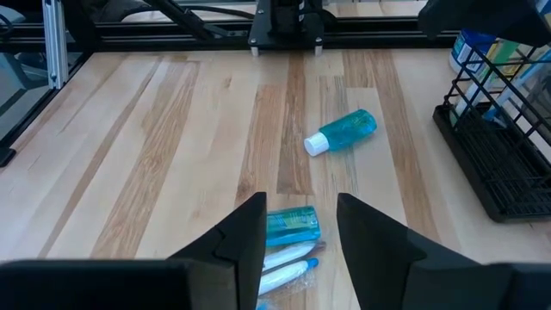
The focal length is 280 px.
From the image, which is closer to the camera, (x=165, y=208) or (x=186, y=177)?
(x=165, y=208)

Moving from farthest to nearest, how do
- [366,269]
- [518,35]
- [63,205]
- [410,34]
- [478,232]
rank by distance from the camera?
1. [410,34]
2. [63,205]
3. [478,232]
4. [518,35]
5. [366,269]

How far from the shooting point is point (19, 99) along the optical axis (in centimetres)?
43.7

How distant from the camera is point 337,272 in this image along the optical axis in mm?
249

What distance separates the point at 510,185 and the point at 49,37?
2.140 feet

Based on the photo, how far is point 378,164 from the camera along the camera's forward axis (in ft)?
1.05

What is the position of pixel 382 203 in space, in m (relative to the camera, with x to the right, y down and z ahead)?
(0.112, 0.050, 0.289)

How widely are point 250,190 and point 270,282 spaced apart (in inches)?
3.96

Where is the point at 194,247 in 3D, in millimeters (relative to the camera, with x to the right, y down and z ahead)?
(-19, 21, 65)

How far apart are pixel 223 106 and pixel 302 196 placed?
0.18 meters

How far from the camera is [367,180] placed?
30.8 cm

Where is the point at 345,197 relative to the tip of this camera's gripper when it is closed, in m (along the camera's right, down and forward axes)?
(0.014, -0.004, -0.011)

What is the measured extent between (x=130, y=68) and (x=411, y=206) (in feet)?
1.57

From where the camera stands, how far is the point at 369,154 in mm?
331

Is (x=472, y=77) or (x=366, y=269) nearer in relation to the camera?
(x=366, y=269)

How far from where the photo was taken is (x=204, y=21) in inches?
20.57

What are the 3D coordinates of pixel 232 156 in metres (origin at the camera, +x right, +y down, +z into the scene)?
(-0.052, 0.001, 0.341)

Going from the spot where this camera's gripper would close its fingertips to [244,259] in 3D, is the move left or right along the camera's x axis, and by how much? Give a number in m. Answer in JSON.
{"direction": "left", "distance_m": 0.018}

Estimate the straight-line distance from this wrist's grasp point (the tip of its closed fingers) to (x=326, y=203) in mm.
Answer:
191

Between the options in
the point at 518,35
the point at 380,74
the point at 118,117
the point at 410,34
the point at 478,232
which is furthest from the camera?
the point at 410,34

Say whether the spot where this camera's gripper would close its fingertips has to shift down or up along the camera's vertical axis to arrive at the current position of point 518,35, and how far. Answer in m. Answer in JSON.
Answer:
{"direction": "up", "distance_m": 0.119}

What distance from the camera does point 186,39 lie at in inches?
19.25

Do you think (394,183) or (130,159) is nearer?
(394,183)

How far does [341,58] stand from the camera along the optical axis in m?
0.46

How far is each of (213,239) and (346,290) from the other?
210 mm

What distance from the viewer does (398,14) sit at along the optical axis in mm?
531

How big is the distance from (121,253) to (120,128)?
18.5 cm
